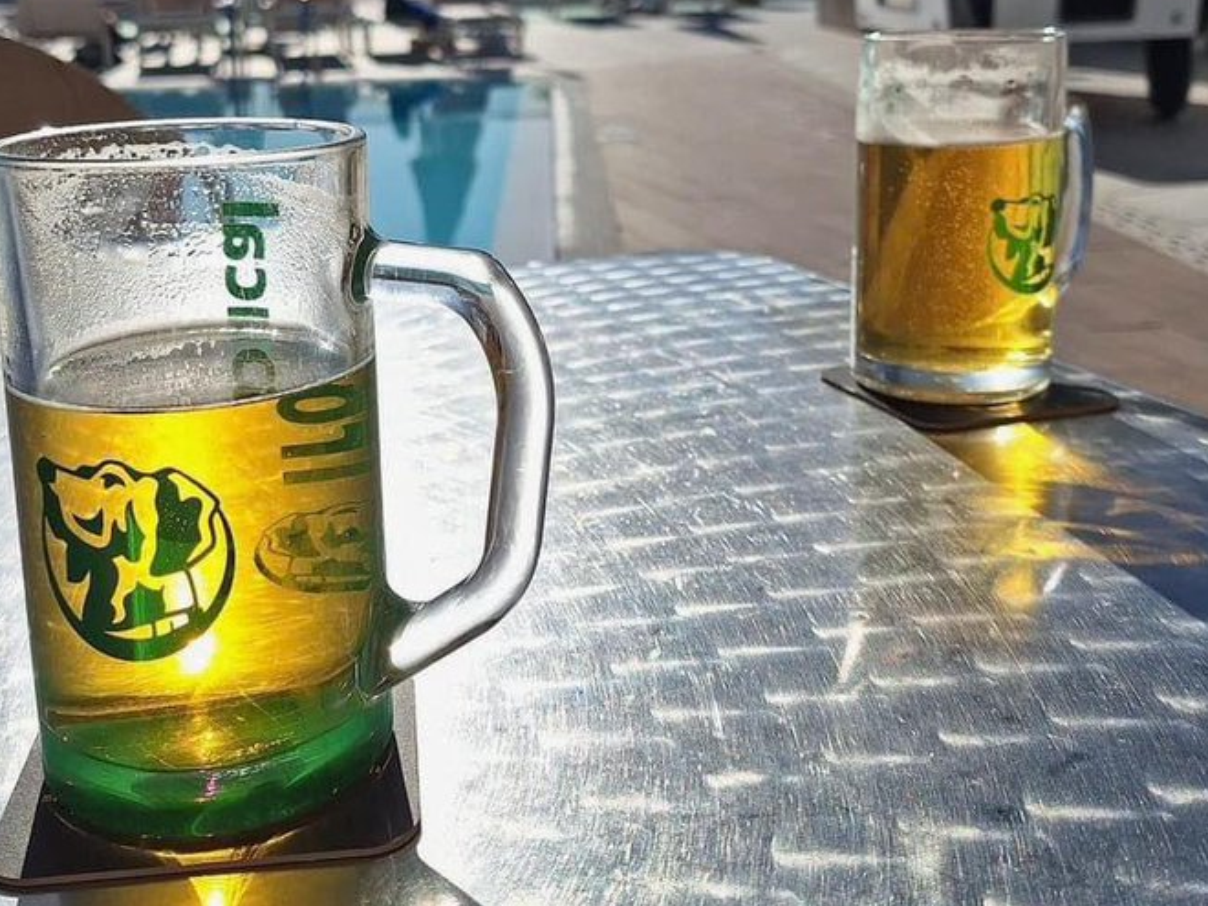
narrower than 2 inches, the glass beer mug at 226,463?
no

What size is the beer mug handle at 509,447 along its longest edge? Reply in plain English.
I'd guess 3 inches.

